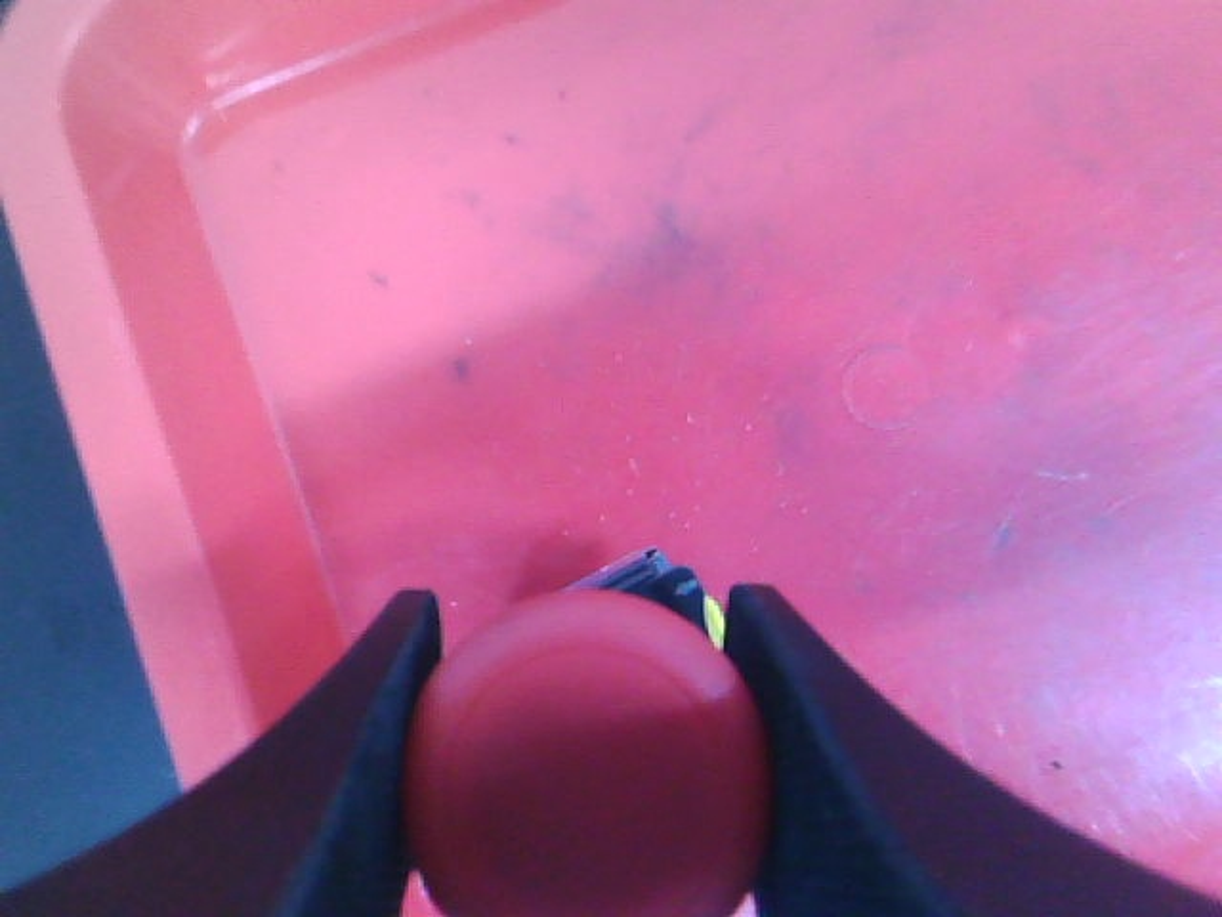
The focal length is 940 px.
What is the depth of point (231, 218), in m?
0.20
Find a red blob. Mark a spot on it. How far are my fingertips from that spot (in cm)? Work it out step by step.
Where the fingertips would meet: pixel (593, 653), depth ≈ 12.0 cm
Red blob: pixel (587, 759), depth ≈ 9.6 cm
Ahead = object depth - fingertip depth = 9.6 - 12.0 = -2.4 cm
Right of the fingertips ≈ -0.1 cm
Down from the fingertips ≈ 0.5 cm
Distance = sqrt(ahead^2 + right^2 + down^2) = sqrt((-2.4)^2 + (-0.1)^2 + 0.5^2) = 2.5 cm
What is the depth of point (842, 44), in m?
0.20
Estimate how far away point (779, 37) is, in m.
0.20
